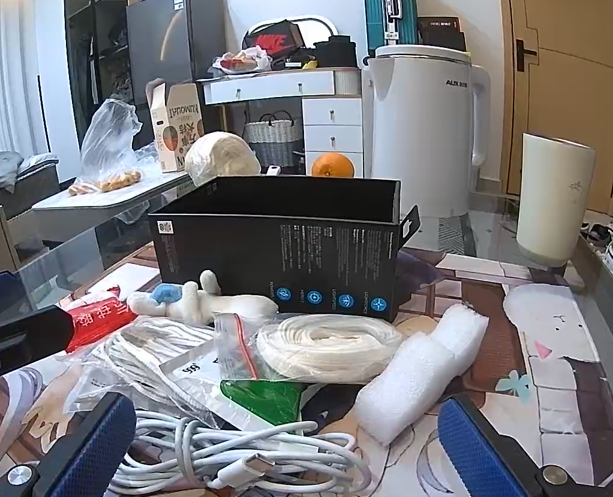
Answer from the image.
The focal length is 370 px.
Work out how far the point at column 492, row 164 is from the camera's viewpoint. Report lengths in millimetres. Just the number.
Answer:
2197
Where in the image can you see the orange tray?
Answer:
not in frame
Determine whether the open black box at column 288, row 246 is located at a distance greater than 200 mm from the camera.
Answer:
yes
